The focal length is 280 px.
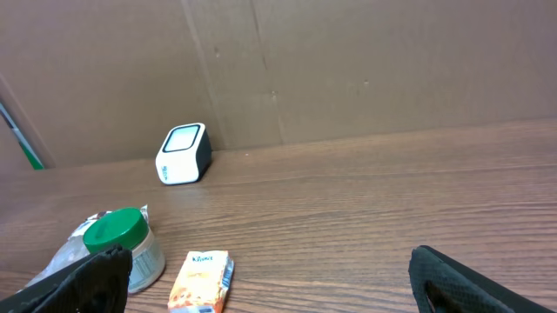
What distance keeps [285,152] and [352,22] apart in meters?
0.28

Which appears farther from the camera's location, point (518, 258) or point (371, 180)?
point (371, 180)

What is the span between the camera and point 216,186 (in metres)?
0.54

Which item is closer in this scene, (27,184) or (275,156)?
(275,156)

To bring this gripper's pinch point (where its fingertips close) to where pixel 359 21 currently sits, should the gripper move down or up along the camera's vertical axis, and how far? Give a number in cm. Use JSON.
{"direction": "up", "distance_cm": 28.0}

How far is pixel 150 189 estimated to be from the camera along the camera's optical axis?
0.59m

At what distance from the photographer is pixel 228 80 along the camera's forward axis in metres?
0.62

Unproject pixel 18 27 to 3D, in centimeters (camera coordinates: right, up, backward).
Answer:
(-63.3, 31.5, -68.9)

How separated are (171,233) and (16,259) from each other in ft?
0.87

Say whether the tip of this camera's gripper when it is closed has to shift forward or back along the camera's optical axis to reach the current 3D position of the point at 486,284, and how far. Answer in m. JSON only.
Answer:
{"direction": "back", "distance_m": 0.029}

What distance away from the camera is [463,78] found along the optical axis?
0.52m

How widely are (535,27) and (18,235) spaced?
0.99 meters

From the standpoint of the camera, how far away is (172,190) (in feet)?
1.85

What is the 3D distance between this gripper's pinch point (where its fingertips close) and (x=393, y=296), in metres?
0.23

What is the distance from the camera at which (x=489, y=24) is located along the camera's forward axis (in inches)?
18.60

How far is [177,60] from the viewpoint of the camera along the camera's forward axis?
0.63m

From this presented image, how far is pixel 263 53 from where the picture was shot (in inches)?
22.76

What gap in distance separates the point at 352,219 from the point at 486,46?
398 mm

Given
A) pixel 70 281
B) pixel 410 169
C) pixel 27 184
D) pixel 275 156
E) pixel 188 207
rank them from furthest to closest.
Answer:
pixel 27 184, pixel 275 156, pixel 188 207, pixel 410 169, pixel 70 281

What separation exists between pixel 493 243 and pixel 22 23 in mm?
1019

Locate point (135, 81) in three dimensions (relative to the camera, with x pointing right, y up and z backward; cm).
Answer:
(-34.1, 18.0, -68.0)

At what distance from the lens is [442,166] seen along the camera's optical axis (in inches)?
17.51

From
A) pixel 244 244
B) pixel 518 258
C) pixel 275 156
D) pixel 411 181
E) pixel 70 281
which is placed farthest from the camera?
pixel 275 156

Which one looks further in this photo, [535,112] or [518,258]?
[535,112]

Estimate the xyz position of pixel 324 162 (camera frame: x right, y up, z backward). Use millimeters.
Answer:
(92, -13, -541)

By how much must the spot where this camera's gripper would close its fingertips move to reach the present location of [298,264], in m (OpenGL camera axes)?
(0.026, -0.093, -0.235)

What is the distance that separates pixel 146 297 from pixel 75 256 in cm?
14.4
